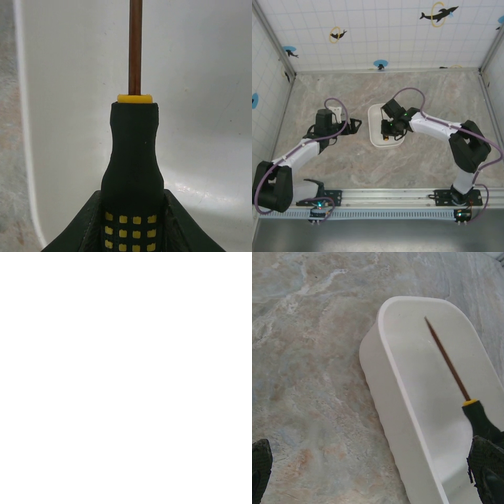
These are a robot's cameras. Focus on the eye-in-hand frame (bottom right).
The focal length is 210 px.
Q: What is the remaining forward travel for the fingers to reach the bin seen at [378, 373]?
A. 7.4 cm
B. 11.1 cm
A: B. 11.1 cm
